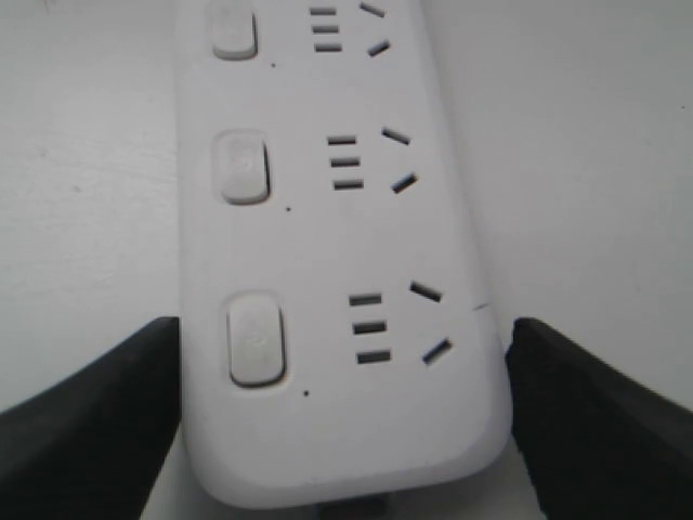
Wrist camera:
1. how far away is the spot at pixel (311, 457) from the camera in this shot
Report lengths in inches. Leave out the unit.
4.2
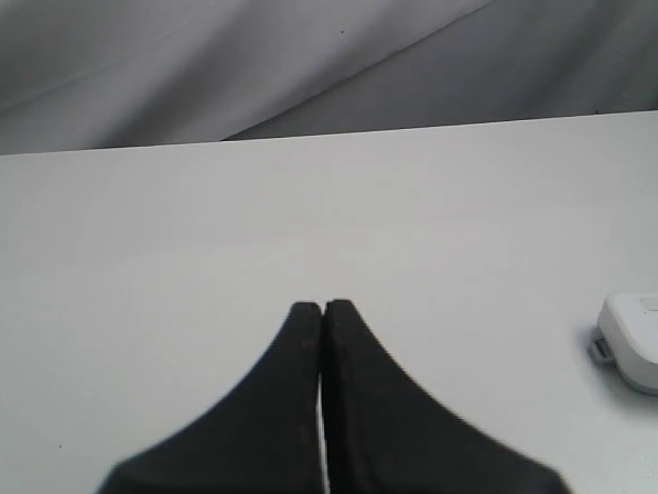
2. how far away is the spot at pixel (183, 310) from the camera in this shot
Report lengths in inches. Leave out the unit.
16.0
